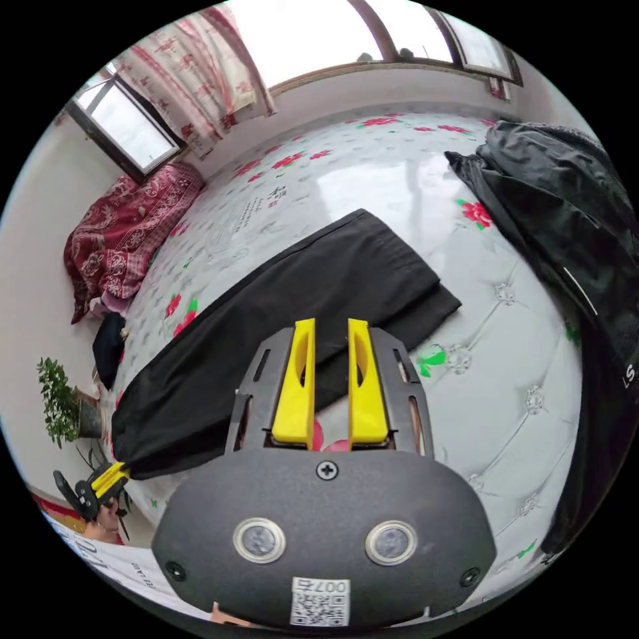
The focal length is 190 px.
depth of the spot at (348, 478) Approximately 4.2 centimetres
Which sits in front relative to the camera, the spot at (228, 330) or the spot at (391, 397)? The spot at (391, 397)
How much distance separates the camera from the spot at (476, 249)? Approximately 21.7 centimetres
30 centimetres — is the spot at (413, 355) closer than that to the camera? Yes
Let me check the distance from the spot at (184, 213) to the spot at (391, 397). Approximately 152.5 centimetres
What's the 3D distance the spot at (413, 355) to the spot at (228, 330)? Approximately 29.8 centimetres
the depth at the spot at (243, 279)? Approximately 36.0 centimetres
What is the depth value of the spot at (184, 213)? Approximately 94.3 centimetres
